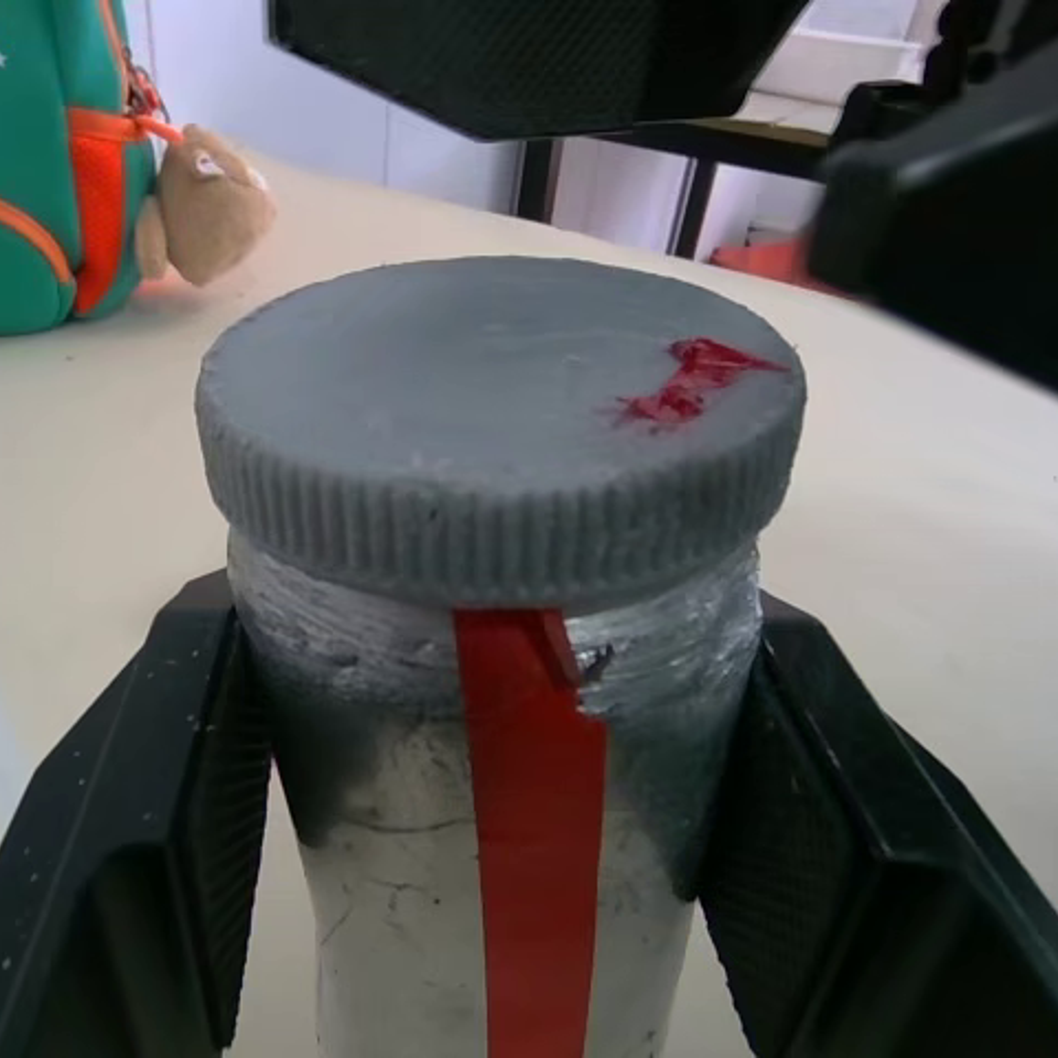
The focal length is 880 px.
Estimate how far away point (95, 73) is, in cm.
41.2
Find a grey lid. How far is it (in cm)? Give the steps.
Location: (415, 428)
Opposite edges: (201, 432), (799, 432)
Span in pixels = 799 - 201 = 598 px
Actual span ≈ 4.3 cm
Depth = focal length · actual span / span in pixels = 880 · 4.3 / 598 = 6.3 cm
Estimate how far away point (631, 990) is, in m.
0.08
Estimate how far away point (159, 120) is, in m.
0.43
